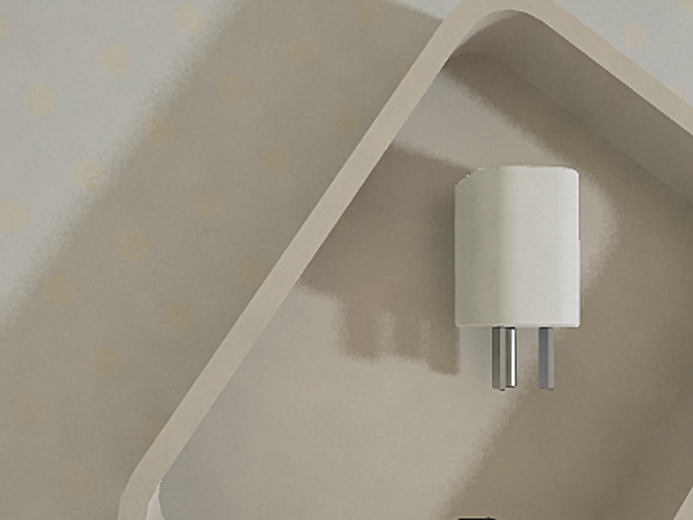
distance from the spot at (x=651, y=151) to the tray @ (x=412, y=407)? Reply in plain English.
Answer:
Approximately 98mm.
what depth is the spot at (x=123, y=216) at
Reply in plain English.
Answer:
Its depth is about 210mm.
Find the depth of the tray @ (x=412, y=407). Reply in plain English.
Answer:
Its depth is about 213mm.
